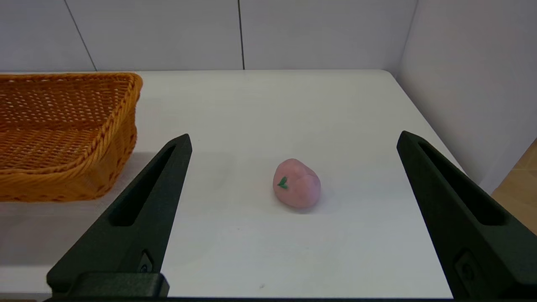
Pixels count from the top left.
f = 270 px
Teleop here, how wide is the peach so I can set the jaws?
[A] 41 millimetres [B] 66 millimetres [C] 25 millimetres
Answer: B
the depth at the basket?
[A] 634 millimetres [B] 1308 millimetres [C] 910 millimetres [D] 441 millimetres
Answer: D
